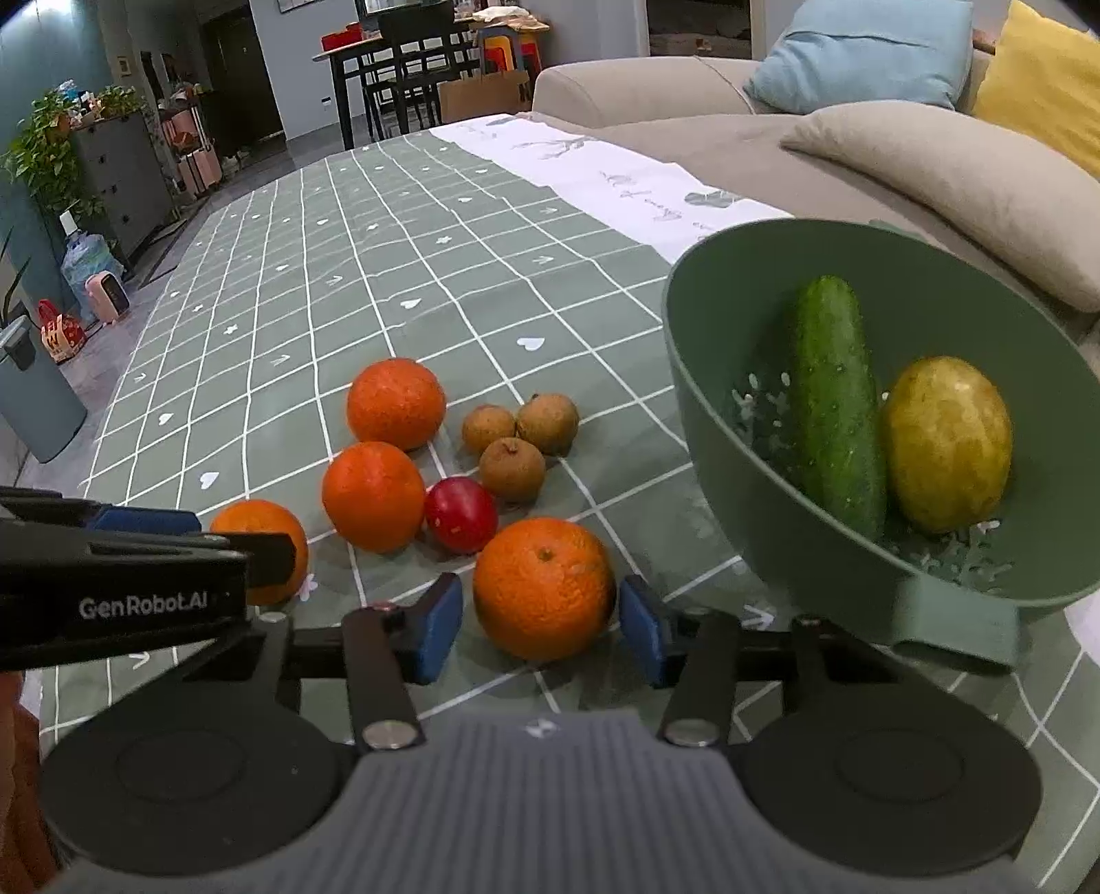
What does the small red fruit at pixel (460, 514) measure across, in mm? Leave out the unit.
27

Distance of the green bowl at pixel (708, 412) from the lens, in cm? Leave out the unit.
11.8

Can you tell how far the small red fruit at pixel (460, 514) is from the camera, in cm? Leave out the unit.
18.3

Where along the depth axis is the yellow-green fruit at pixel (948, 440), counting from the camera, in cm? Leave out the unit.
13.8

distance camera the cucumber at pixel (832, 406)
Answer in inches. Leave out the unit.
6.4

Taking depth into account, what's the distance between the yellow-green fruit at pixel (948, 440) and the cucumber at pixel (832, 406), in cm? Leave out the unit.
4.6

